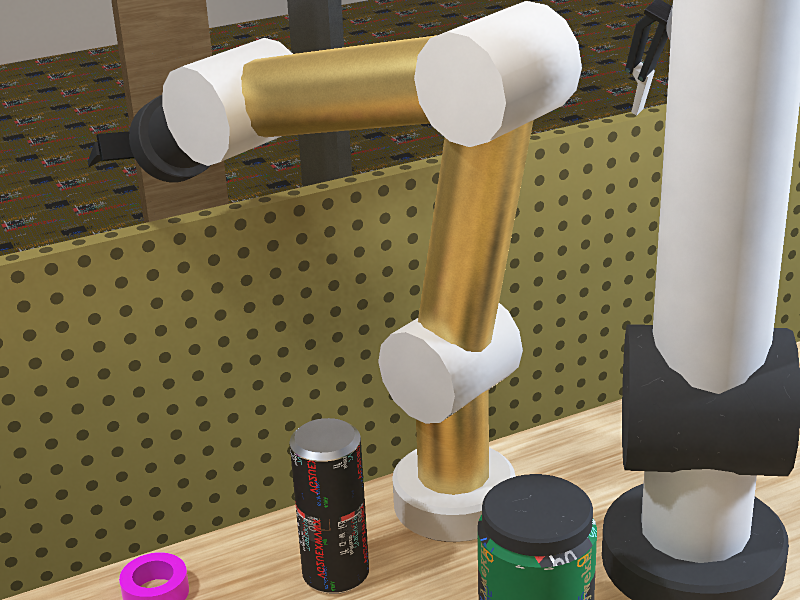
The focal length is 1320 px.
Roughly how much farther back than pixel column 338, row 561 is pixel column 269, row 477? About 408 mm further away.
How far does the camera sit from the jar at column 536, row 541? Maybe 881 mm.
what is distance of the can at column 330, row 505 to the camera That's 979 mm.
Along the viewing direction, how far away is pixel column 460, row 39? I'd say 853 mm.
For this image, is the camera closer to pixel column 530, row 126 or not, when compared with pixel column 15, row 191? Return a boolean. true
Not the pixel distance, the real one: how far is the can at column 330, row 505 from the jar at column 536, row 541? 174 mm or so.
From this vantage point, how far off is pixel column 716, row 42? Estimated at 796 mm.
